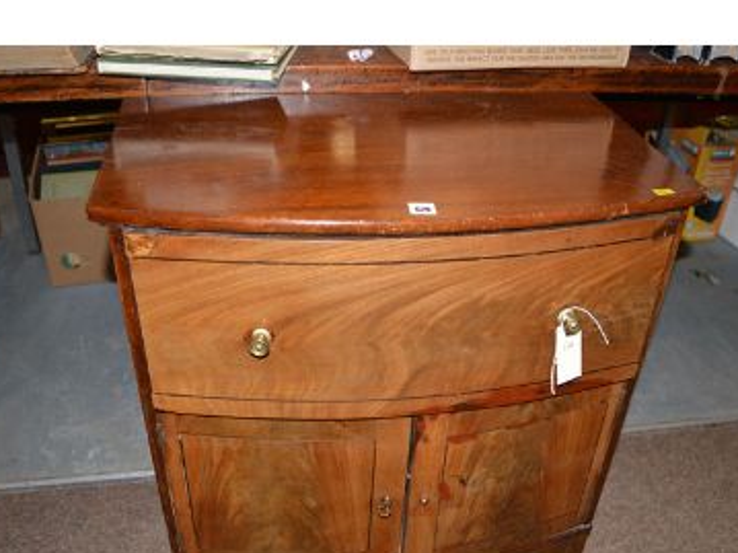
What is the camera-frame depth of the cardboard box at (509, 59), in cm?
123.3
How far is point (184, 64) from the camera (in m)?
1.152
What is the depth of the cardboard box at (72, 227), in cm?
229.1
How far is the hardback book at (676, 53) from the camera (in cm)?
140.9
